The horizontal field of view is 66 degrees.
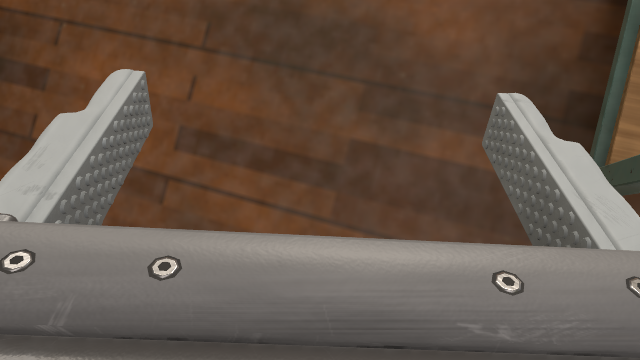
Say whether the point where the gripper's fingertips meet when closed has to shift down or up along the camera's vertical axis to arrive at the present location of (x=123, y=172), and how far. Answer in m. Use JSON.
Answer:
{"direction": "down", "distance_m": 0.021}

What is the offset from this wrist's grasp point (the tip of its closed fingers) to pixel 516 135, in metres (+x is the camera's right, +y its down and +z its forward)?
(0.056, 0.010, -0.019)

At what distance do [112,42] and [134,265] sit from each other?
1460 mm

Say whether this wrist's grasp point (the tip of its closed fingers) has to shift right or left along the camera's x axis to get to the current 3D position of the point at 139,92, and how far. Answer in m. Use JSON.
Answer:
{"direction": "left", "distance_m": 0.055}

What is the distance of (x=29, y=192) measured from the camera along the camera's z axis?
10.1 centimetres

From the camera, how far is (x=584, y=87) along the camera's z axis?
1089 mm

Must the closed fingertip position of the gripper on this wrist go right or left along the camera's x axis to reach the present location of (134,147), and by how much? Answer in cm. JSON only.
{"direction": "left", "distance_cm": 5.5}

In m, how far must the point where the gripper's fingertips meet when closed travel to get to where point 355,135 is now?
1.04

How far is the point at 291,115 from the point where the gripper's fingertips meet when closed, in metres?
1.08

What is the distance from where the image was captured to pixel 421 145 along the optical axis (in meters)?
1.16

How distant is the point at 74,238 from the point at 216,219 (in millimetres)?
1206

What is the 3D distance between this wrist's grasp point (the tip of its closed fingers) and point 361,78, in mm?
1069

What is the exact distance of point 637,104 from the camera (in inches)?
32.95

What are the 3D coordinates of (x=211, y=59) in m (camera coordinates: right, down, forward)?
(-0.284, -0.316, 1.296)

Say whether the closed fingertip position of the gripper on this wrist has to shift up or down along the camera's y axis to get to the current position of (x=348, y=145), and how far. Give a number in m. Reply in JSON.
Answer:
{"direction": "up", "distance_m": 0.060}

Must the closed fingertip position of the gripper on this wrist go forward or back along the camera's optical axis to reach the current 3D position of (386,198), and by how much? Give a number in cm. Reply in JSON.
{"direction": "forward", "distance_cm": 100.3}

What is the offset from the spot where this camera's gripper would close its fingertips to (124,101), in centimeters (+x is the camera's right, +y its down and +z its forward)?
(-5.5, 0.1, -2.5)

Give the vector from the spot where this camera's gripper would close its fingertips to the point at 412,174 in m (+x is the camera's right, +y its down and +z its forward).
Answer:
(0.216, 0.010, 0.994)

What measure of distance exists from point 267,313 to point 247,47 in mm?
1275

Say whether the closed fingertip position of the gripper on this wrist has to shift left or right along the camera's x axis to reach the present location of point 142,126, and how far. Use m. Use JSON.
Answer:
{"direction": "left", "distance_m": 0.056}
